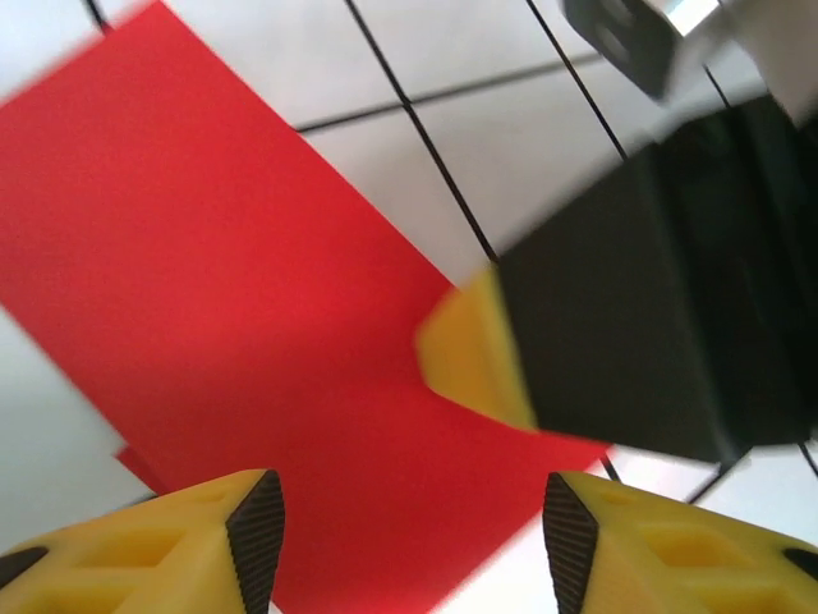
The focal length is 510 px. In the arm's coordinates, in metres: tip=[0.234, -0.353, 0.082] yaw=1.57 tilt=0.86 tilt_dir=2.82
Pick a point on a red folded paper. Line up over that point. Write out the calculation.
Red folded paper: pixel (256, 294)
Spot straight below the gripper: (333, 492)
Offset right in the picture ~ -0.029 m
Offset up in the picture ~ 0.063 m
Picture right, in the arm's axes = (cos(yaw), sin(yaw)) = (cos(1.57), sin(1.57)) = (0.001, 1.000)
Picture up, in the arm's axes = (-sin(yaw), cos(yaw)) = (-1.000, 0.001)
Move = offset right * picture right + offset up * picture up = -0.029 * (0.001, 1.000) + 0.063 * (-1.000, 0.001) = (-0.063, -0.029) m
New position = tip + move = (0.234, -0.353) + (-0.063, -0.029) = (0.171, -0.382) m
Distance to move = sqrt((-0.063)**2 + (-0.029)**2) = 0.069 m
Lined up already (within 0.02 m)? 0.069 >= 0.02, so no
